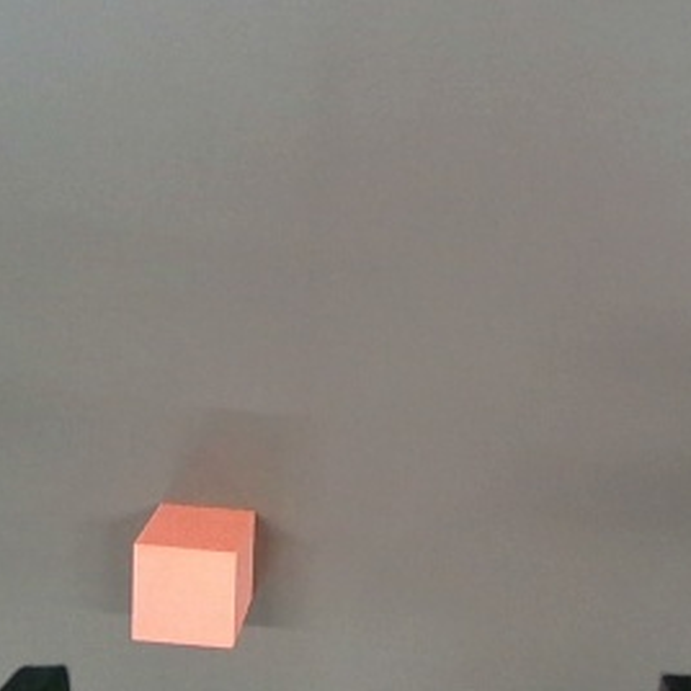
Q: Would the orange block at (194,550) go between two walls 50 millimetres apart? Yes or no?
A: no
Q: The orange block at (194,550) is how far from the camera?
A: approximately 57.1 centimetres
